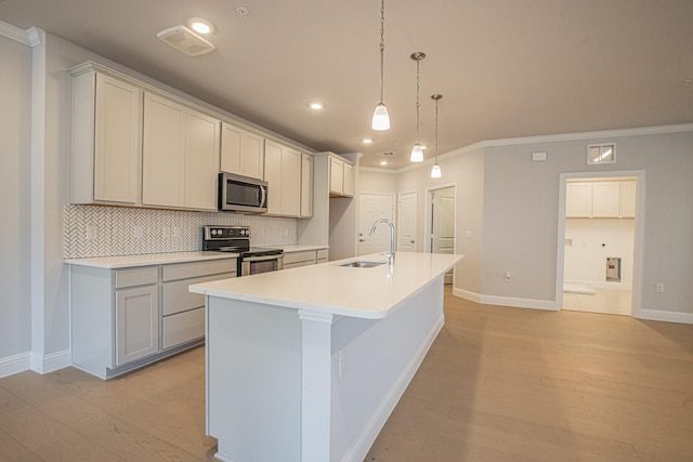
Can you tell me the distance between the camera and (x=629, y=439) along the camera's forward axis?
6.11 ft

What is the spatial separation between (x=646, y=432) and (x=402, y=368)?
1439 millimetres

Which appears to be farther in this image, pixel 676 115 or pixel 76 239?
pixel 676 115

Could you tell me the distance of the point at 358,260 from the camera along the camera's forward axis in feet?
9.87

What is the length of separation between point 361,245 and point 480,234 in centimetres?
249

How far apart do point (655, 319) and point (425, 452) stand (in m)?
4.56

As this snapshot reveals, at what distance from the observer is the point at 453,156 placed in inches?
232

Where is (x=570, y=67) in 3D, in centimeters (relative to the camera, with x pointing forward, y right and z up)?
(277, 187, 136)

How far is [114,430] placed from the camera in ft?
6.09

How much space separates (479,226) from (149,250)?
454cm

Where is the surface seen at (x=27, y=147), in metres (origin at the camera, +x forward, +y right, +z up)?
(2.51, -2.42, 0.63)

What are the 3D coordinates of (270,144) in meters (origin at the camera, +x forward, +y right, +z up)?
(4.35, -1.00, 1.14)

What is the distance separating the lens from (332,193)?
17.6 ft

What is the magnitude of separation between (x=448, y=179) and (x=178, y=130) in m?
4.52

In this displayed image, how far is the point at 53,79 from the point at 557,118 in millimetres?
5040

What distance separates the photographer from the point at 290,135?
499 cm

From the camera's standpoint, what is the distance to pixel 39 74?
2.48m

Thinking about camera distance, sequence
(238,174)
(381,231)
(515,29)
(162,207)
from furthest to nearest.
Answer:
(381,231), (238,174), (162,207), (515,29)

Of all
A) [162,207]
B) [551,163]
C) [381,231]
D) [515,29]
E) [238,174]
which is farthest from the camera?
[381,231]

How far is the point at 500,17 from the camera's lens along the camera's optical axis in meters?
2.14

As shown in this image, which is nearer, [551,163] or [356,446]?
[356,446]

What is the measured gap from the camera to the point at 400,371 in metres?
2.35

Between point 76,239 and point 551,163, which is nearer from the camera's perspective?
point 76,239
